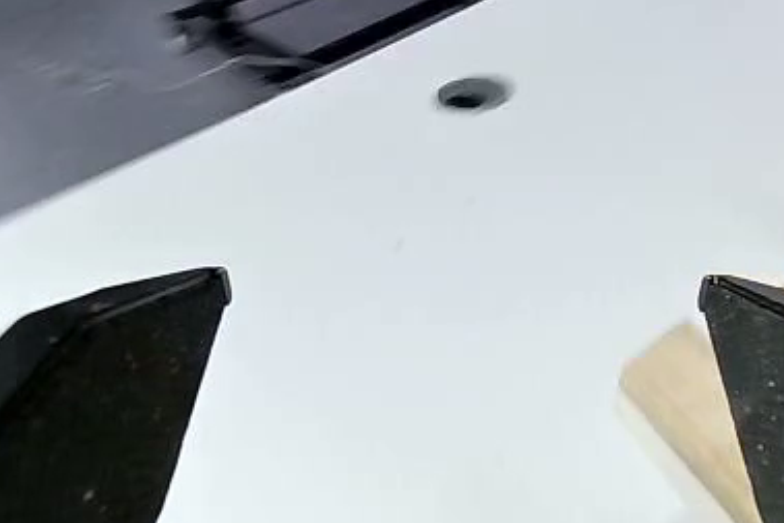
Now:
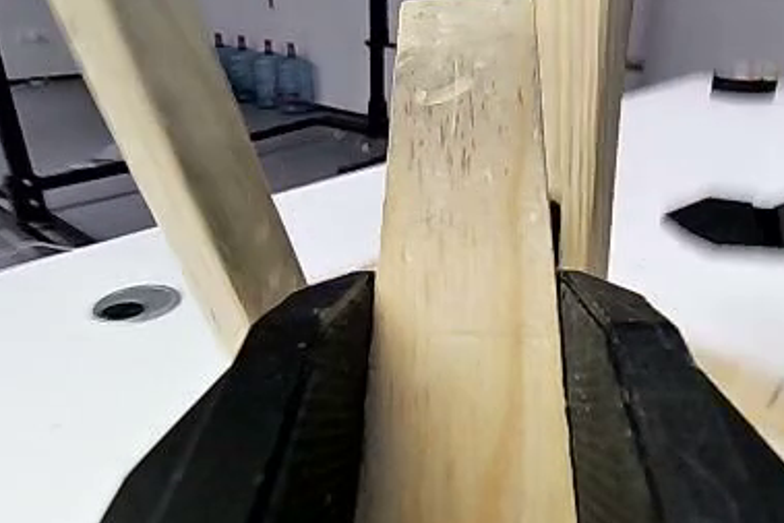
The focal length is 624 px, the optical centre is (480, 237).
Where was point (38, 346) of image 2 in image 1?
[410, 137]
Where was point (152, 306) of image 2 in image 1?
[489, 96]
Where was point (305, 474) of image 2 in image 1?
on the gripper
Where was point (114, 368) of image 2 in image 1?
[489, 152]
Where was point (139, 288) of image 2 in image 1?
[463, 80]
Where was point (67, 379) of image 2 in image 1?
[453, 163]
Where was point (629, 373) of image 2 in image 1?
on the gripper
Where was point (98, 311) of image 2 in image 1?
[442, 104]
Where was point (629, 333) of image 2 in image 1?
on the gripper
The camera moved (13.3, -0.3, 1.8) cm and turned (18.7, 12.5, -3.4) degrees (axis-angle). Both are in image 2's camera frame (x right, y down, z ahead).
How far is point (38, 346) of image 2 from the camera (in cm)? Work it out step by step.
In image 1: (410, 137)
Lens distortion: small
Corrected for the turn = (410, 137) rotated by (-18.7, -12.5, 3.4) degrees = (265, 335)
Shift in x = 265 − 38 = 227 px
Pixels from centre = 265 − 480 = -215 px
Depth = (focal length × move right − pixels from centre × move ahead) / shift = (624 × 13.3 − (-215) × 1.8) / 227 = (8299.2 − (-387)) / 227 = 8686.2 / 227 = 38.3 cm
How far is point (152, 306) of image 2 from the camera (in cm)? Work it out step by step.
In image 1: (489, 96)
Lens distortion: small
Corrected for the turn = (489, 96) rotated by (-18.7, -12.5, 3.4) degrees = (353, 299)
Shift in x = 353 − 152 = 201 px
Pixels from centre = 353 − 480 = -127 px
Depth = (focal length × move right − pixels from centre × move ahead) / shift = (624 × 13.3 − (-127) × 1.8) / 201 = (8299.2 − (-228.6)) / 201 = 8527.8 / 201 = 42.4 cm
